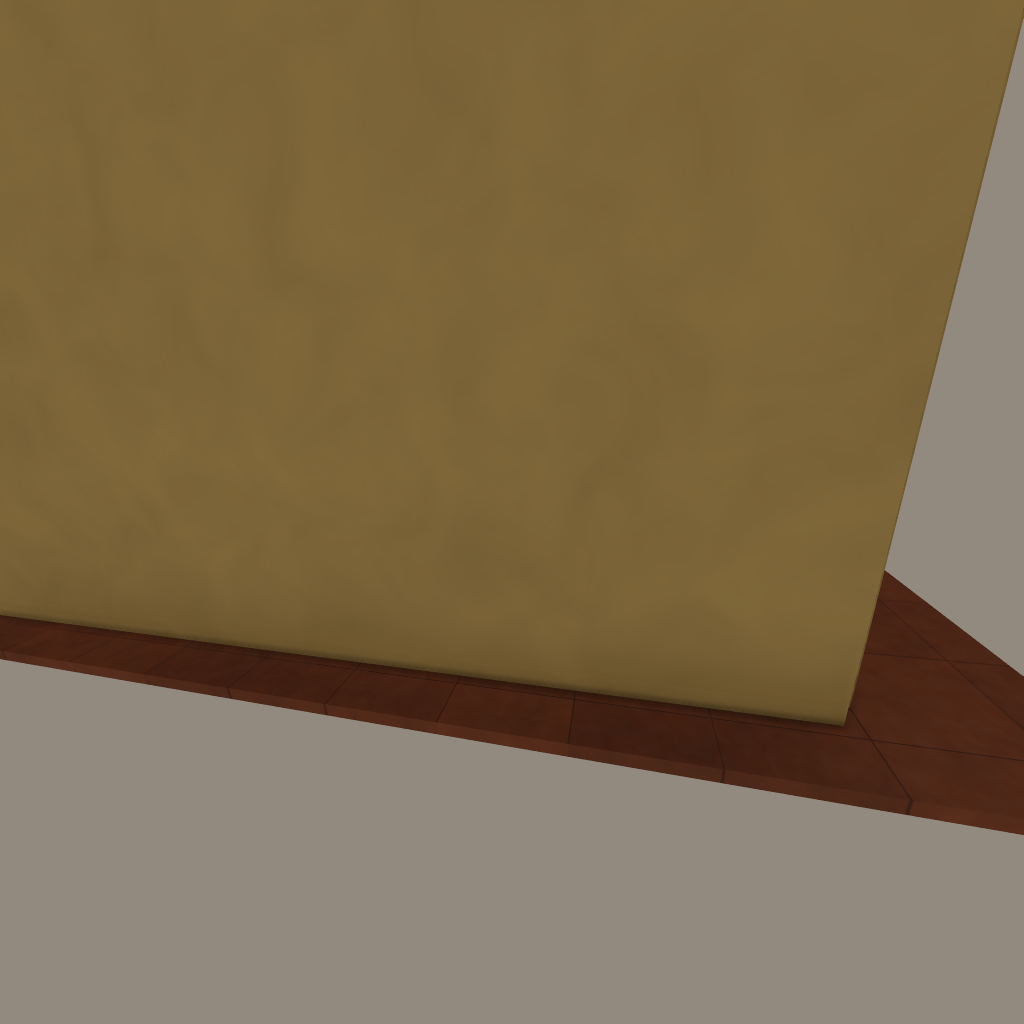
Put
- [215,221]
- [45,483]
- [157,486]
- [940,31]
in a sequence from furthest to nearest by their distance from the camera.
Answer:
[45,483] → [157,486] → [215,221] → [940,31]

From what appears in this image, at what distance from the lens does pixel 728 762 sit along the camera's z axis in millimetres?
1133

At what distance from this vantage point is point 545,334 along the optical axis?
1.080 m

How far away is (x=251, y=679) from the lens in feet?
5.151

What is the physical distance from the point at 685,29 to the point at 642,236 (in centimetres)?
35.9

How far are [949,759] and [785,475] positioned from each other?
89.5 cm

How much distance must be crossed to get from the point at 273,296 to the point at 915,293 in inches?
63.62

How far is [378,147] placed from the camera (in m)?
1.036

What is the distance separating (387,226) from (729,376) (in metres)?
0.962

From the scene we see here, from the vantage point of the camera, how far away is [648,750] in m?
1.183

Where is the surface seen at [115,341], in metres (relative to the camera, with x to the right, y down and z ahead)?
(-1.367, -0.588, 1.423)

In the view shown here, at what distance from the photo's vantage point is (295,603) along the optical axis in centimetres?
161.4

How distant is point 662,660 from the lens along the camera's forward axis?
1.302m

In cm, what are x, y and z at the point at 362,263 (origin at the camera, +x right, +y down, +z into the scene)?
(-41.1, -68.4, 113.6)

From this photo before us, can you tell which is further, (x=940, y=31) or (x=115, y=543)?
(x=115, y=543)

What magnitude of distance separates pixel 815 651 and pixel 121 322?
7.947 feet

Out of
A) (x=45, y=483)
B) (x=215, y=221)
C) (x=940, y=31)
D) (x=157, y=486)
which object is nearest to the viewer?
(x=940, y=31)

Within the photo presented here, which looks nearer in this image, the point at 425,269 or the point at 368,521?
the point at 425,269

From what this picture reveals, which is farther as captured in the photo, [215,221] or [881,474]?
[215,221]

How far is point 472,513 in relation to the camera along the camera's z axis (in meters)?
1.299

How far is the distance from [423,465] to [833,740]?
1440mm

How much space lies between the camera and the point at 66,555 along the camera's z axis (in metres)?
1.869

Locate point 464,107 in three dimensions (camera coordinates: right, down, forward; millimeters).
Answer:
(-111, -946, 966)
